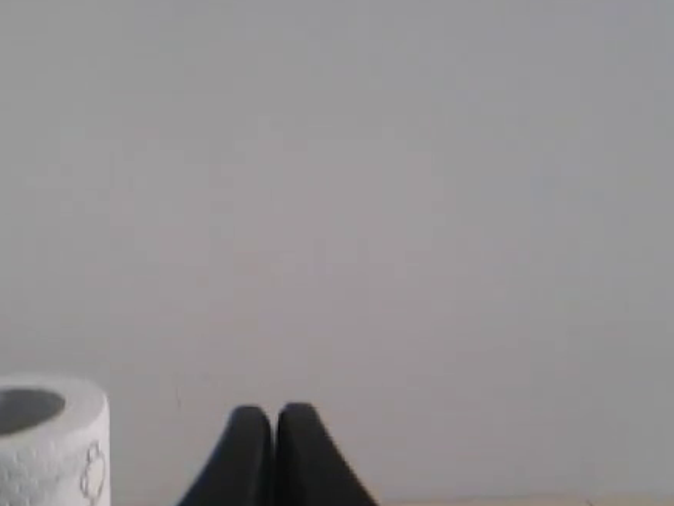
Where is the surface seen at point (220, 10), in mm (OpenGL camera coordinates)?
(-90, 186, -582)

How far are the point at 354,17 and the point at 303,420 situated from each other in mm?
532

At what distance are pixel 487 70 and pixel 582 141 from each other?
0.102 meters

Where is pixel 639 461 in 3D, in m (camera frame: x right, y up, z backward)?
(0.282, -0.196, -0.745)

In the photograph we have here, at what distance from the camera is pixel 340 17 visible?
0.599 metres

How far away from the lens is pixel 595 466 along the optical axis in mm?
741

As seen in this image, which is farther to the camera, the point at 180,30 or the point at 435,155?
the point at 435,155

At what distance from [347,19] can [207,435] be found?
0.375m

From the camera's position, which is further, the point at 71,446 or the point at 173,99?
the point at 173,99

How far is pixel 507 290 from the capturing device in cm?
68.1

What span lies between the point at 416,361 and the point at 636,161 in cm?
25.1

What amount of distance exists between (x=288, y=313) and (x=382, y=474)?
18.3cm

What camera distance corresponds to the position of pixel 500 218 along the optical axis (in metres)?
0.662

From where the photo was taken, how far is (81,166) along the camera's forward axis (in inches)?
23.53

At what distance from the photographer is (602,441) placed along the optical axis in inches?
28.91

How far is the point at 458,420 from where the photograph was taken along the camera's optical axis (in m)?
0.708

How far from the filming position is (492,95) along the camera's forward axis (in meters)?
0.634

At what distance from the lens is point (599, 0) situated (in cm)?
62.5

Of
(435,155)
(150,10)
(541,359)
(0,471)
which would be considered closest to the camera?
(0,471)

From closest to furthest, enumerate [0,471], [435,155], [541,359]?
[0,471], [435,155], [541,359]

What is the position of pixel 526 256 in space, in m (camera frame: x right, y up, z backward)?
(0.163, -0.003, -0.675)

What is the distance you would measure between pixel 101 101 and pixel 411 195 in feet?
0.865

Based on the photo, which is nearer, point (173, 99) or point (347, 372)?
point (173, 99)
